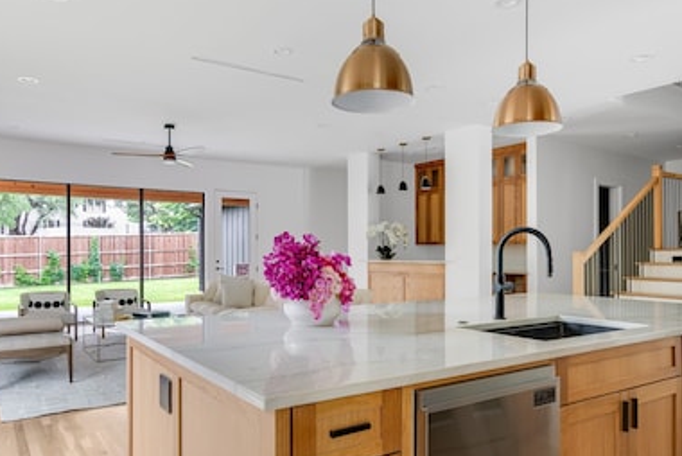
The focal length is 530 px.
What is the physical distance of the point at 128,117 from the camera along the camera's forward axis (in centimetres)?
614

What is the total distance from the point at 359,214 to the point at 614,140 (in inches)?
152

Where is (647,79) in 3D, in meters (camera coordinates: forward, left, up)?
(4.99, -2.73, 1.32)

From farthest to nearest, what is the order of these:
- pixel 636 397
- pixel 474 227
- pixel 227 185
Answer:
pixel 227 185 → pixel 474 227 → pixel 636 397

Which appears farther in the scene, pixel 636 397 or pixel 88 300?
pixel 88 300

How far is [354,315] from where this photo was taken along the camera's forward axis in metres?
2.43

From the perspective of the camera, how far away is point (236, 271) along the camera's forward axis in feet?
31.6

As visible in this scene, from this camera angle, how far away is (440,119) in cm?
641

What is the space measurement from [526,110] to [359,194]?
244 inches

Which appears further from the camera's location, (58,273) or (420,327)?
(58,273)

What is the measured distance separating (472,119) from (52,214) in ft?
20.1

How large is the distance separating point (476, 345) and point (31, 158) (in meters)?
7.83

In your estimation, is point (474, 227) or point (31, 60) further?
point (474, 227)

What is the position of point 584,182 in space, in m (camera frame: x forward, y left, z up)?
(8.05, -3.56, 0.65)

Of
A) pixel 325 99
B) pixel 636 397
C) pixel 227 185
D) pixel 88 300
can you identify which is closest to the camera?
pixel 636 397

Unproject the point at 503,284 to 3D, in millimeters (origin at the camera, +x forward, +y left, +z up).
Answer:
(2297, -689, -246)

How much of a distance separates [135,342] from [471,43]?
3.27 metres

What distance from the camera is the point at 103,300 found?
6533 millimetres

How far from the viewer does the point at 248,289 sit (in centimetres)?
644

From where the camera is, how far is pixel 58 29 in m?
3.65

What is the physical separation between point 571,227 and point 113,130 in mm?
6405

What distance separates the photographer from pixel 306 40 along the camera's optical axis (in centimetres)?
392

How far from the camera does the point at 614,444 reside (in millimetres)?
1846
